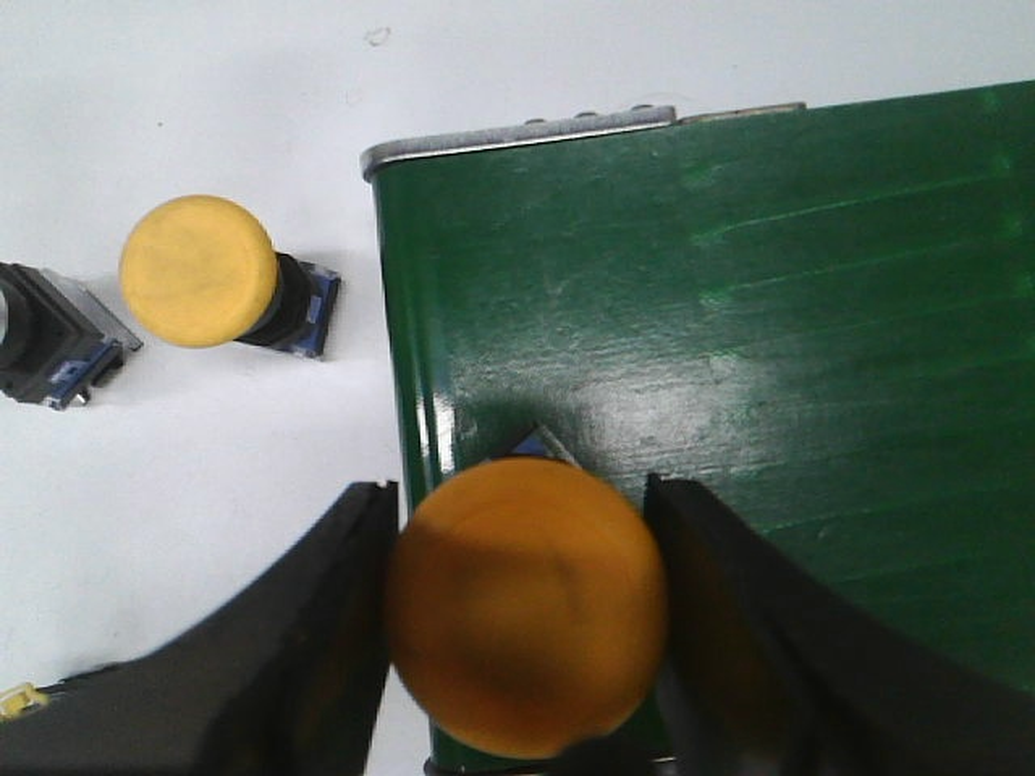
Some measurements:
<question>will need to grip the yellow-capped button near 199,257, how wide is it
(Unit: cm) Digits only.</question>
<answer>3.8</answer>
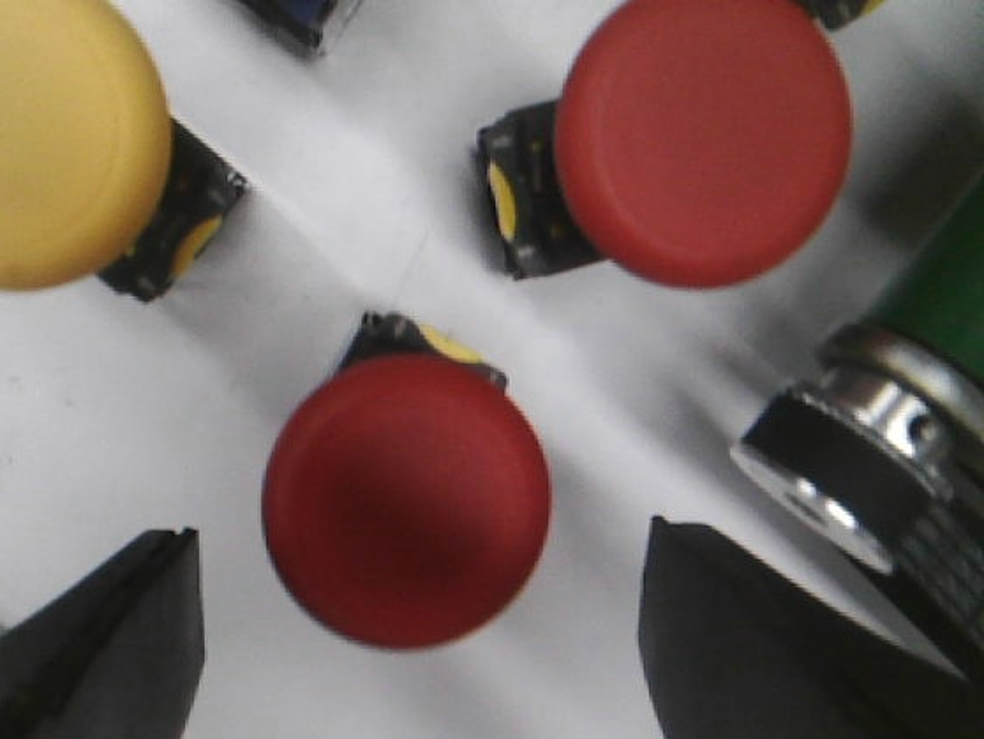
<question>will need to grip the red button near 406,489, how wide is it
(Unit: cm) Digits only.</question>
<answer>3.8</answer>
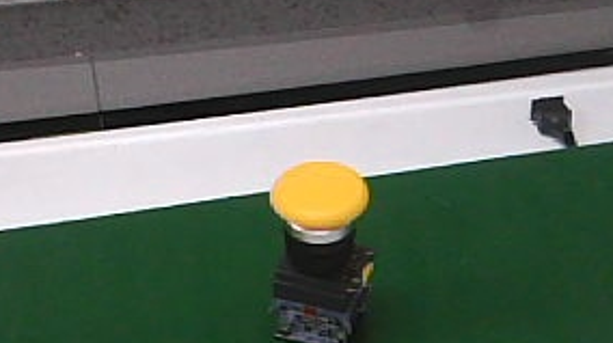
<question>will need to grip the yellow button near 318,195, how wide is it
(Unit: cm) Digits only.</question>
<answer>3.8</answer>
